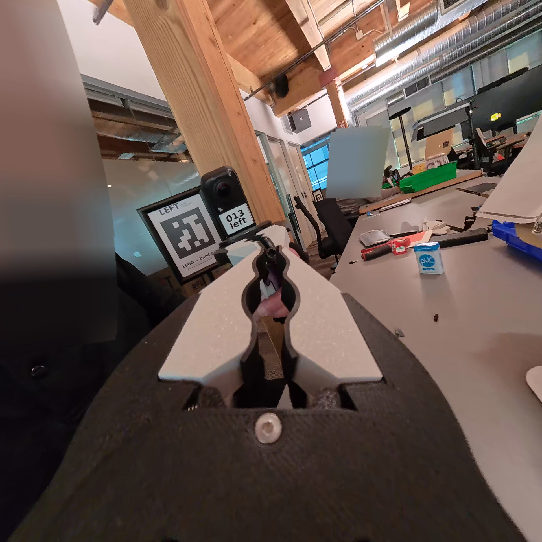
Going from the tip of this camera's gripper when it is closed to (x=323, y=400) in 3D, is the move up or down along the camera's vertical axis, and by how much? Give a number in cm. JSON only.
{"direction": "down", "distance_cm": 4.8}

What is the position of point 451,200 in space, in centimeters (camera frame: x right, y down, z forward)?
(91.6, -35.7, 115.3)

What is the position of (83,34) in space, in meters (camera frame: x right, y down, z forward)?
(-1.446, -1.830, 1.758)

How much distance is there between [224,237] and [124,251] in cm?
137.6

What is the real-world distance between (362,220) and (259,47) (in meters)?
3.868

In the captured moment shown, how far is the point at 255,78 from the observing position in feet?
13.718

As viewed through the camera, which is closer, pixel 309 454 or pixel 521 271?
pixel 309 454

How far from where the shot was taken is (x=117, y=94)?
6.413 feet

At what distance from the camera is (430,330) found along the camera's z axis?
0.380 metres

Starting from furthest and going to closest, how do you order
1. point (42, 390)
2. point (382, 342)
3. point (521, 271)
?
1. point (521, 271)
2. point (42, 390)
3. point (382, 342)

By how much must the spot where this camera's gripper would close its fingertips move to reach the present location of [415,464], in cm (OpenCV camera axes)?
(2.8, 5.3, -10.8)

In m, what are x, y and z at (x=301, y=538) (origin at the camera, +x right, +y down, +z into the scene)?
(0.005, 0.043, 0.036)

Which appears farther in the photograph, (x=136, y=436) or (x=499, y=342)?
(x=499, y=342)

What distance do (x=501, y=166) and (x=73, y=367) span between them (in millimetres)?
5184

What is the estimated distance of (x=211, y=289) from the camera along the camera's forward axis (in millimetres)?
96

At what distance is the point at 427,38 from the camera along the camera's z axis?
4375mm

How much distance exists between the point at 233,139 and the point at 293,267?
696 mm

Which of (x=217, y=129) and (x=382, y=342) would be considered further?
(x=217, y=129)

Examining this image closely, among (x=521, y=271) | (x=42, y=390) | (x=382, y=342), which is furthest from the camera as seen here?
(x=521, y=271)

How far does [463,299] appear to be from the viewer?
419 mm

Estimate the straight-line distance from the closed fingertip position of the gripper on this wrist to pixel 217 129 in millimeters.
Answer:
681

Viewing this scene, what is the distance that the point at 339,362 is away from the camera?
2.66 inches

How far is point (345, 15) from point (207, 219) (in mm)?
4878

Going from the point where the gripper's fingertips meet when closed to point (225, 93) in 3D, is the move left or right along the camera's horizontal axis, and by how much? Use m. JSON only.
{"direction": "left", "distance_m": 0.136}

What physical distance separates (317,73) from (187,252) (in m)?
5.244

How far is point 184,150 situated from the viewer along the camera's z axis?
2.541 m

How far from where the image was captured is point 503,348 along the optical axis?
301 millimetres
